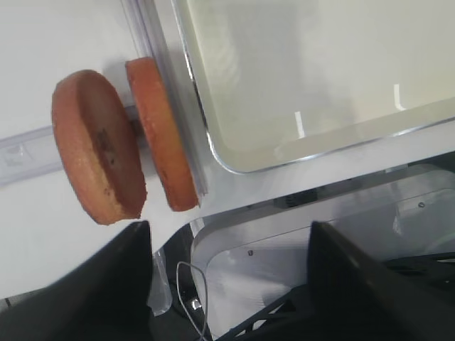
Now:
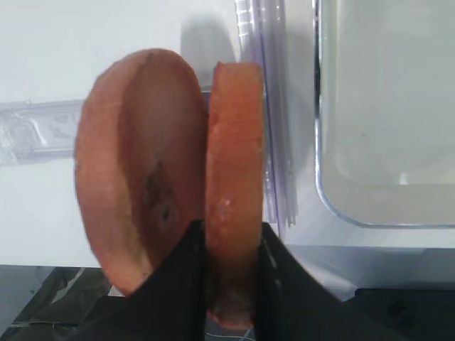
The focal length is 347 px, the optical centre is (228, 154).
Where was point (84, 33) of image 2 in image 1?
[30, 80]
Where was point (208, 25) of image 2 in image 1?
[120, 63]
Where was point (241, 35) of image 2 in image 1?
hidden
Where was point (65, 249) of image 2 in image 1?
[21, 274]
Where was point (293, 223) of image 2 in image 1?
[206, 193]
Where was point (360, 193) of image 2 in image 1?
[243, 157]
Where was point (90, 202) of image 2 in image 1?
[66, 144]
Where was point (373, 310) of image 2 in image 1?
[304, 298]
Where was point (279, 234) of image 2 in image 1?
[199, 206]
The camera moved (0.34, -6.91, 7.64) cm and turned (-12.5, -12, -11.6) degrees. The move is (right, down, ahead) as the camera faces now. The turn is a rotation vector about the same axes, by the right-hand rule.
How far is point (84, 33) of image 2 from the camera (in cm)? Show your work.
In image 1: (30, 80)
Lens distortion: small
Without the rotation = (30, 80) rotated by (12.5, 12, 11.6) degrees = (131, -26)
Disparity in y = -26 − 33 = -59 px
Pixels from centre = -26 − 154 = -180 px
Depth = (focal length × move down − pixels from centre × move ahead) / disparity = (347 × (-6.91) − (-180) × 7.64) / (-59) = (-2397.77 − (-1375.2)) / (-59) = -1022.57 / (-59) = 17.3 cm
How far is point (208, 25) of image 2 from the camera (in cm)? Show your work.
In image 1: (120, 63)
Lens distortion: small
Without the rotation = (120, 63) rotated by (12.5, 12, 11.6) degrees = (219, -33)
Disparity in y = -33 − 25 = -58 px
Pixels from centre = -33 − 154 = -187 px
Depth = (focal length × move down − pixels from centre × move ahead) / disparity = (347 × (-6.91) − (-187) × 7.64) / (-58) = (-2397.77 − (-1428.68)) / (-58) = -969.09 / (-58) = 16.7 cm
